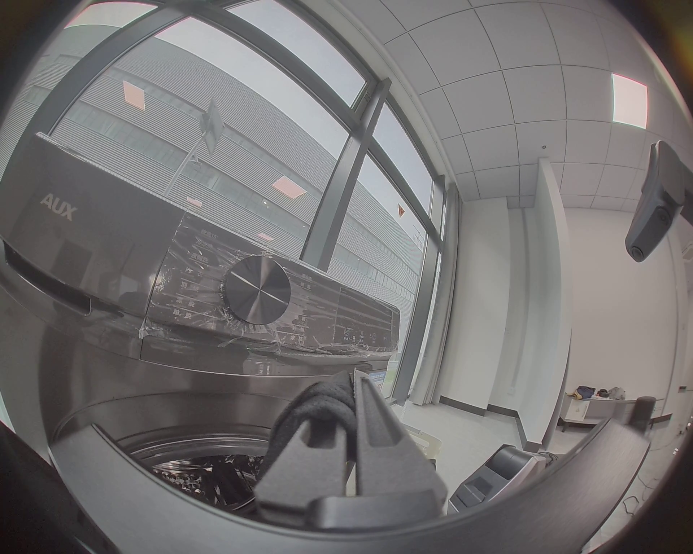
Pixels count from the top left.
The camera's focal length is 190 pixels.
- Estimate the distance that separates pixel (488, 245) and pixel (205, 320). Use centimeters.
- 284.2 cm.
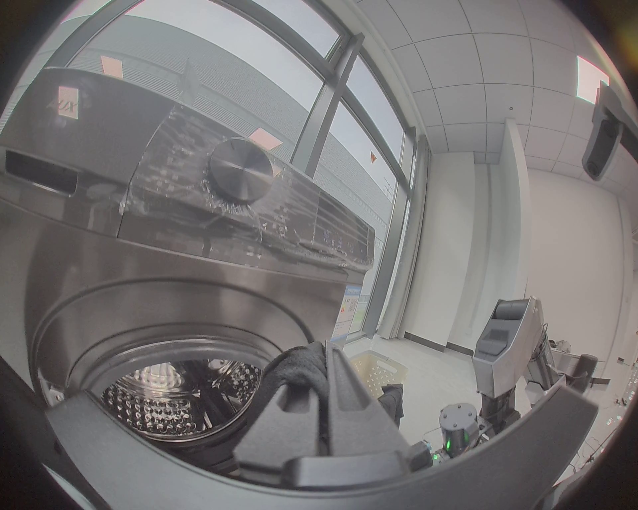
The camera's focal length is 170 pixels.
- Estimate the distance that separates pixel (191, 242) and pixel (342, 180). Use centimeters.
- 130.0 cm.
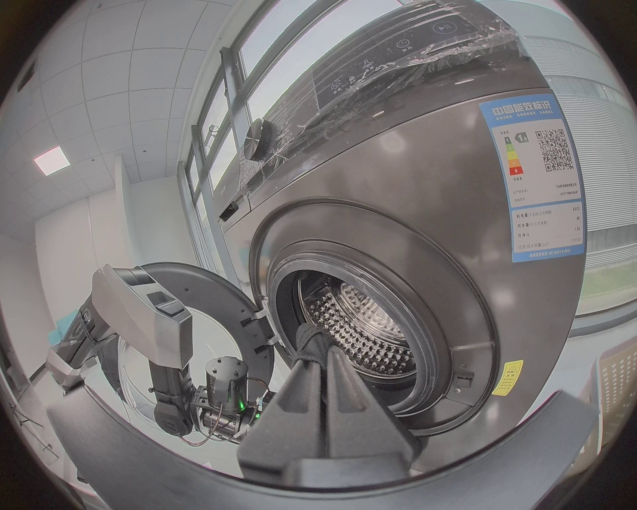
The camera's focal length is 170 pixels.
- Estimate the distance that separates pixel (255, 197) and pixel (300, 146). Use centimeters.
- 12.4 cm.
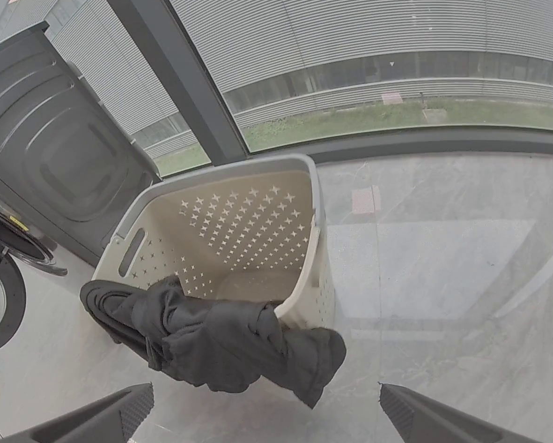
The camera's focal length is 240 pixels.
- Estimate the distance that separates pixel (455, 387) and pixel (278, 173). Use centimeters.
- 53.7 cm.
